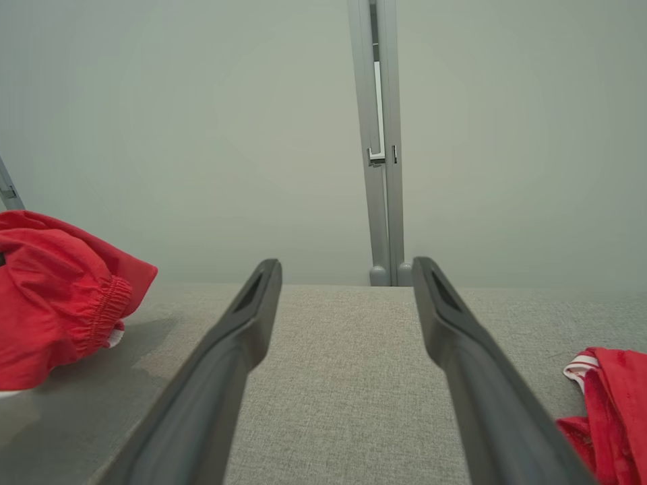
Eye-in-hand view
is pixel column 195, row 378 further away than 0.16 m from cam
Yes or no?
no
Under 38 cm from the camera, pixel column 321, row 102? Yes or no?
no
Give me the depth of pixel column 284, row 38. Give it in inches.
22.0 in
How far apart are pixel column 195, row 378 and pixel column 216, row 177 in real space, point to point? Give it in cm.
67.6 cm
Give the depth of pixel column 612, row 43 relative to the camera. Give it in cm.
42.8 cm
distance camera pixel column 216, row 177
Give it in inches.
27.3 in
